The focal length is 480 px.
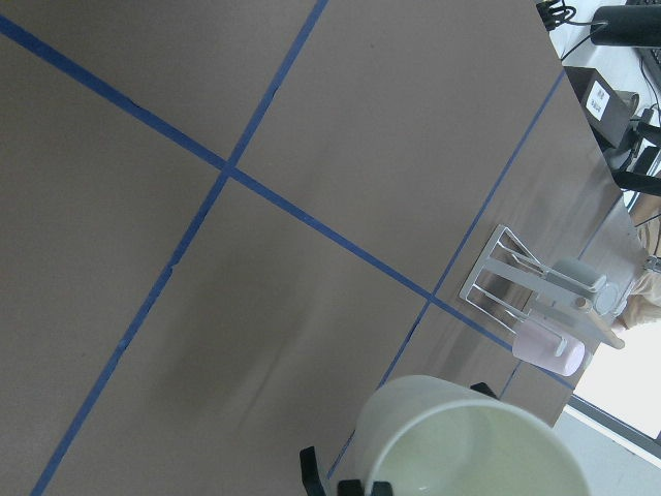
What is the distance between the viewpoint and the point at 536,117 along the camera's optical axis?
2.365 feet

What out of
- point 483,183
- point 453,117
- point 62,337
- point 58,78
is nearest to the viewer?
point 58,78

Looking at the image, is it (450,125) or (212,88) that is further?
(450,125)

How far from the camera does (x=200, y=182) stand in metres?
0.43

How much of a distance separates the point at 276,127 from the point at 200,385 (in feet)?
0.91

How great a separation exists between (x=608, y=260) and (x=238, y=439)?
94.2cm

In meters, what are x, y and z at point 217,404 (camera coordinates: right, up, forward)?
(-0.125, -0.169, 0.527)

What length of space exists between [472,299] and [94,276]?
58.0 cm

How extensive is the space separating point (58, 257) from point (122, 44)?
6.69 inches

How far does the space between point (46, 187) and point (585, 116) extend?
80.3 cm

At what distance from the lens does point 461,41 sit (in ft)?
1.86

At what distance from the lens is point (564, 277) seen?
706 mm

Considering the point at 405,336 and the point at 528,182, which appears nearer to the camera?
the point at 405,336

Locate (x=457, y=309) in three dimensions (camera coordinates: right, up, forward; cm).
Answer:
(20.1, -9.4, 76.8)

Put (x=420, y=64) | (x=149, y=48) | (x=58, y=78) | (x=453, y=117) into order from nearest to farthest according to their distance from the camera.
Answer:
(x=58, y=78) → (x=149, y=48) → (x=420, y=64) → (x=453, y=117)

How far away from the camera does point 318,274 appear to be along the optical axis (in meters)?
0.56

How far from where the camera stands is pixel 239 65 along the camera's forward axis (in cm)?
41.4

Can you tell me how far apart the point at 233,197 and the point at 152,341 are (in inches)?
6.12

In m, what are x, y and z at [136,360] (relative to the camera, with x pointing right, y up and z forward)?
(-0.182, -0.102, 0.449)

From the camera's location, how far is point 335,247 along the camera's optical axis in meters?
0.56

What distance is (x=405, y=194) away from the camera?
600mm

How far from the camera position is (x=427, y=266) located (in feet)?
2.23

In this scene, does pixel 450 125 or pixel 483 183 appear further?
pixel 483 183
